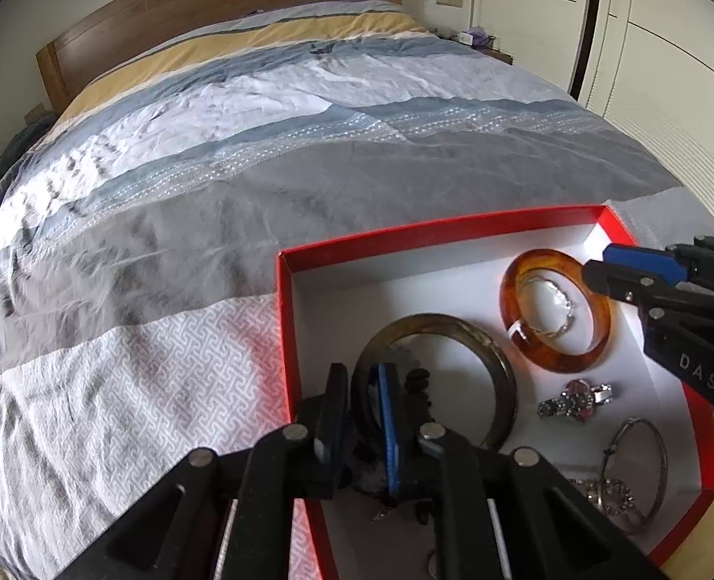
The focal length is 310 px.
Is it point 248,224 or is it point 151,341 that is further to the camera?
point 248,224

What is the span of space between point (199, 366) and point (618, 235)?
0.845 feet

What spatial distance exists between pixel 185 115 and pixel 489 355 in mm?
530

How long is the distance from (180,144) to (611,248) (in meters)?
0.447

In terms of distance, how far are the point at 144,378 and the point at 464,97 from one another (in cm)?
47.9

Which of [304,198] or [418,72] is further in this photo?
[418,72]

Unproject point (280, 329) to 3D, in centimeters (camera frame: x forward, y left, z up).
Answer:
(11.5, 2.9, -1.5)

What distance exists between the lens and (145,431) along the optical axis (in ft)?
0.395

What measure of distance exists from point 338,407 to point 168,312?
5.22 inches

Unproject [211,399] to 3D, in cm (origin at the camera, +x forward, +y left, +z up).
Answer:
(13.2, 7.1, -5.3)

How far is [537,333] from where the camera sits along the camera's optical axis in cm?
14.2

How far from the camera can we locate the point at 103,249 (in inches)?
7.91

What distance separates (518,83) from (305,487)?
67.0 centimetres

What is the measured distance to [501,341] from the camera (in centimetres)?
14.3

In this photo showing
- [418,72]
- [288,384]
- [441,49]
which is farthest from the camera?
[441,49]

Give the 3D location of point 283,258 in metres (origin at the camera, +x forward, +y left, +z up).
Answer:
(0.134, 0.032, 0.014)

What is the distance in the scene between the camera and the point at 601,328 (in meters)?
0.135

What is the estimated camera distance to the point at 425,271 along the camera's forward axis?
0.539ft

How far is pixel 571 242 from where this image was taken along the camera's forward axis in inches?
6.75

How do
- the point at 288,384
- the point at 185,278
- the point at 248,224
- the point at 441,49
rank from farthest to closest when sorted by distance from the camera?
the point at 441,49, the point at 248,224, the point at 185,278, the point at 288,384

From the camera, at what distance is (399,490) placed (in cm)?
6.3

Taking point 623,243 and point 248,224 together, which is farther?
point 248,224

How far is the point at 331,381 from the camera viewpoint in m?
0.100
